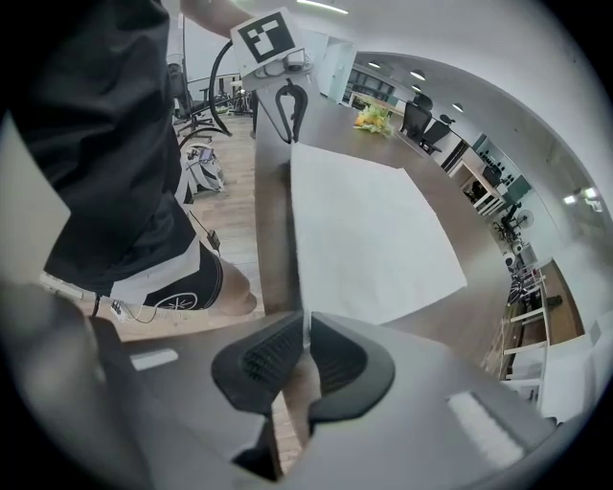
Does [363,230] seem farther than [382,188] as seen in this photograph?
No

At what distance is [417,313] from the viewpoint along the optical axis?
0.137 m

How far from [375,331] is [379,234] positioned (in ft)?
0.412

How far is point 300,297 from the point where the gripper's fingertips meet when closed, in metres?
0.022

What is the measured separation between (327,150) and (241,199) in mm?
1060

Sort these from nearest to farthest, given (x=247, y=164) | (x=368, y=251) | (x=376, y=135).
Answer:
1. (x=368, y=251)
2. (x=376, y=135)
3. (x=247, y=164)

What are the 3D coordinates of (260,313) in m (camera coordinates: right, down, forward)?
(-0.294, 0.425, 0.768)

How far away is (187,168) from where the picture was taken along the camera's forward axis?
2.645 feet

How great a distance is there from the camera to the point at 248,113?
82.03 inches

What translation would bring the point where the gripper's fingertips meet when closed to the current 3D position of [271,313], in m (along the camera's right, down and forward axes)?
(-0.026, 0.010, 0.008)

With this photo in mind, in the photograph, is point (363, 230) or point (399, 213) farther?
point (399, 213)

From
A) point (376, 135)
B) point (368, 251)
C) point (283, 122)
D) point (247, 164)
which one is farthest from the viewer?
point (247, 164)

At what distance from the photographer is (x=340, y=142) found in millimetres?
321

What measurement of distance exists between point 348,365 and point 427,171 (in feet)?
1.899

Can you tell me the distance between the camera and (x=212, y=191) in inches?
42.94

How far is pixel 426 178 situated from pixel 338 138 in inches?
11.36

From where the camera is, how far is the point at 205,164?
2.802 ft

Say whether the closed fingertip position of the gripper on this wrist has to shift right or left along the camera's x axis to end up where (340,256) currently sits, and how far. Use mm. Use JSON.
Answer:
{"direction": "right", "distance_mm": 39}

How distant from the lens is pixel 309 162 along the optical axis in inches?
8.73

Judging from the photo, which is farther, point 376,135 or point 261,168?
point 376,135

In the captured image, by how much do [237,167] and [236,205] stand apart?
0.555 meters

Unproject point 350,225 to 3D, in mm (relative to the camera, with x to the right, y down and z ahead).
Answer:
(47, -19, 168)

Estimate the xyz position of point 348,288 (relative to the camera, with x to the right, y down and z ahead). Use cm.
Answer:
(3.7, 4.7, 13.6)

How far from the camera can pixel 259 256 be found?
5.46 inches

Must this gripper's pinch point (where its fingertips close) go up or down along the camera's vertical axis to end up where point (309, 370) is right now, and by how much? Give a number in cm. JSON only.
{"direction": "down", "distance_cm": 5.6}

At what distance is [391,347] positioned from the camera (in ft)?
0.183

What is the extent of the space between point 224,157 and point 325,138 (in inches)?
63.09
